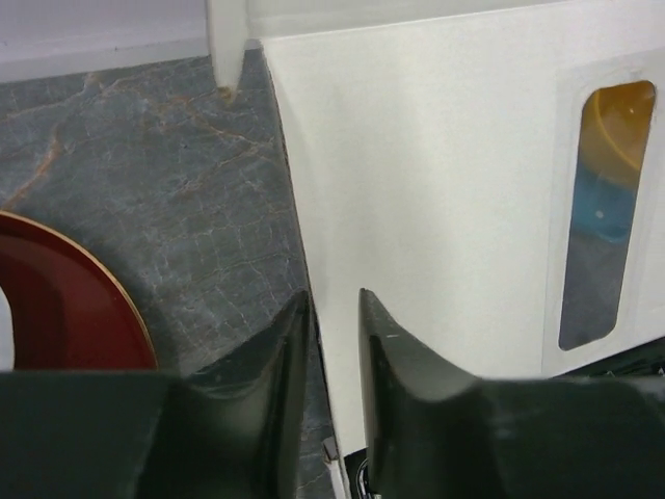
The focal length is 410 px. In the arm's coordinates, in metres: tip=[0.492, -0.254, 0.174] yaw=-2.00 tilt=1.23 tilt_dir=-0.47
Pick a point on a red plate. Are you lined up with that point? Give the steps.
Red plate: pixel (75, 317)
Spot straight below the gripper: (326, 317)
Gap right in the picture ≈ -0.160 m
Gap up in the picture ≈ 0.018 m
Picture right, in the arm's axes = (cos(yaw), sin(yaw)) = (cos(-2.00), sin(-2.00)) = (-0.416, -0.909)
Picture up, in the arm's axes = (-sin(yaw), cos(yaw)) = (0.909, -0.416)
Move = gap right × picture right + gap up × picture up = -0.160 × (-0.416, -0.909) + 0.018 × (0.909, -0.416) = (0.083, 0.138) m
Goal = tip + move = (0.492, -0.254) + (0.083, 0.138) = (0.575, -0.116) m
Length of the move = √(0.083² + 0.138²) = 0.161 m
Lined up (within 0.02 m)? 0.161 ≥ 0.02, so no
